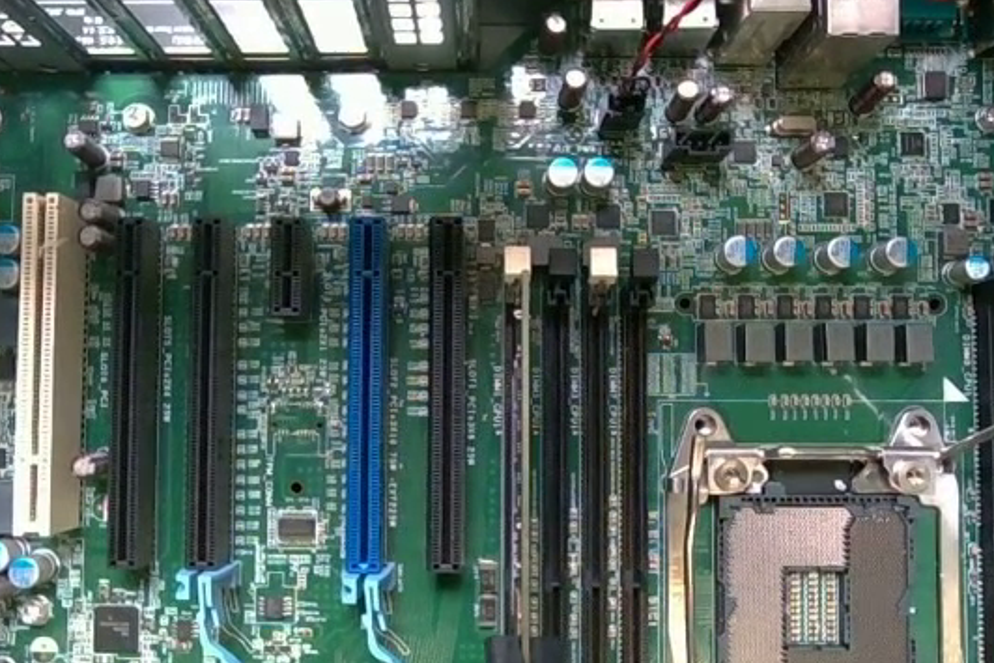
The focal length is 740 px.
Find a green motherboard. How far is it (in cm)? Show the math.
Pixel: (553, 451)
Edges: (79, 443), (971, 423)
Size in pixels = √((971 - 79)² + (443 - 423)²) = 892 px
True size ≈ 23.6 cm
Distance = focal length × true size / size in pixels = 740 × 23.6 / 892 = 19.6 cm
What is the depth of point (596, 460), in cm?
19.2
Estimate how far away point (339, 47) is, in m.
0.190
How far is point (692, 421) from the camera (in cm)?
19.3
